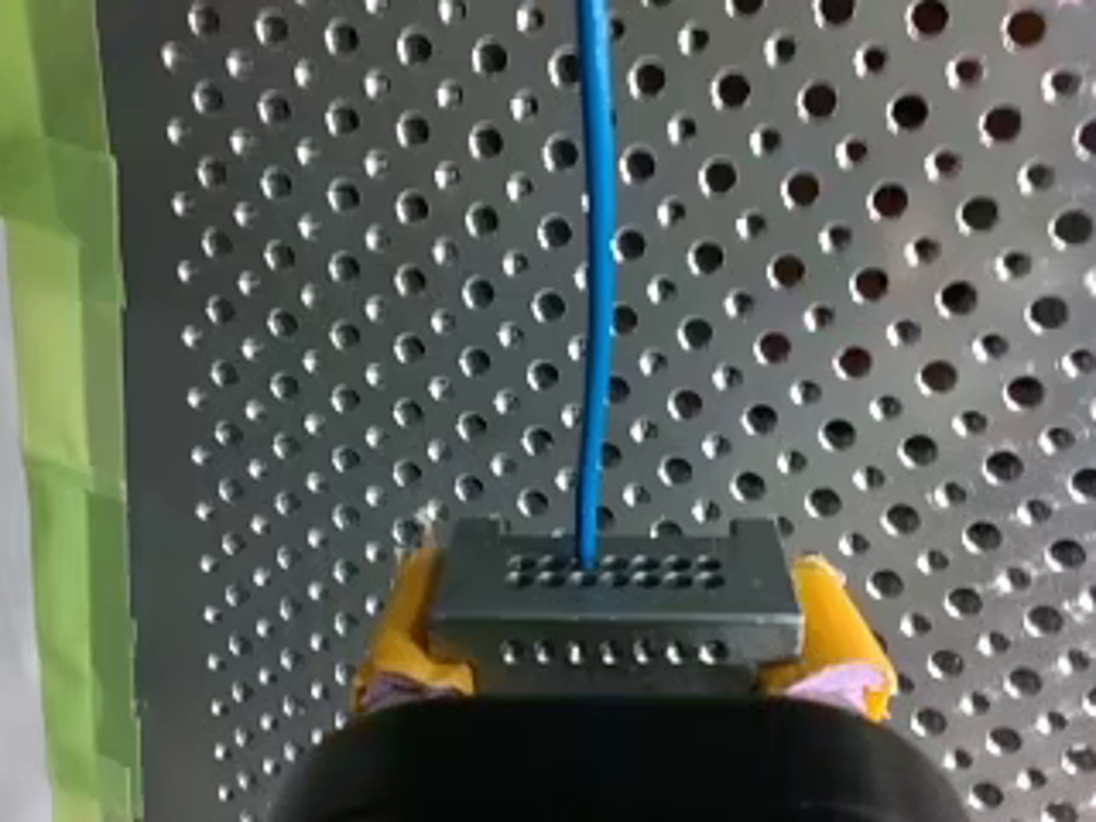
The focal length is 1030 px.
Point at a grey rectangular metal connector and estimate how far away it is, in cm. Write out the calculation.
Pixel: (669, 621)
Edges: (433, 606), (796, 606)
Size in the image = 796 − 433 = 363 px
True size ≈ 4.1 cm
Distance = focal length × true size / size in the image = 1030 × 4.1 / 363 = 11.6 cm
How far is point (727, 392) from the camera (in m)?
0.270
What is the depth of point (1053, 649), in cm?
27.2
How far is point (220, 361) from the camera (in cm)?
31.2
